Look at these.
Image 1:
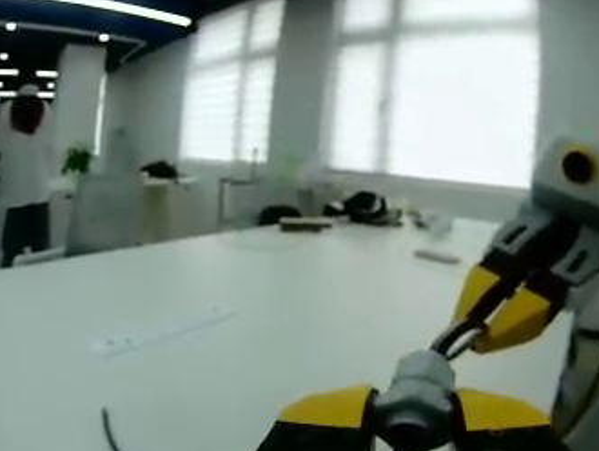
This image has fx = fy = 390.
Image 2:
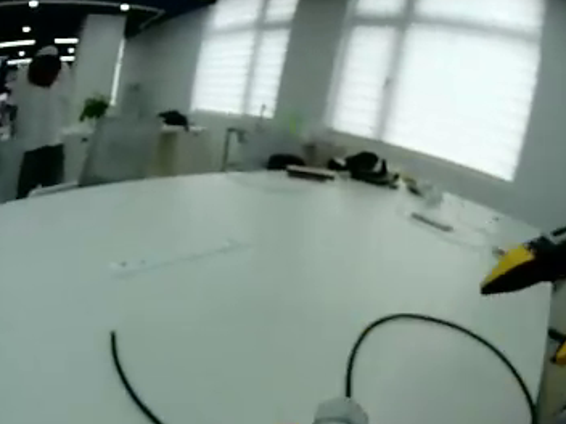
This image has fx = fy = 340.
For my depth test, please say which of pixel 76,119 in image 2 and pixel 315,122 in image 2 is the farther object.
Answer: Pixel 76,119 in image 2.
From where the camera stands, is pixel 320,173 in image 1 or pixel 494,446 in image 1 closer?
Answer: Pixel 494,446 in image 1.
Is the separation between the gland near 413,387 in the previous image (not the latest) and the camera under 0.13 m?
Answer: Yep.
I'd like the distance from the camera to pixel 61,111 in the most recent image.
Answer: 2.09 m.
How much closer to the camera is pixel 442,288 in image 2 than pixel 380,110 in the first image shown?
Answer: 2.10 m.
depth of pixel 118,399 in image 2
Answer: 0.26 m.
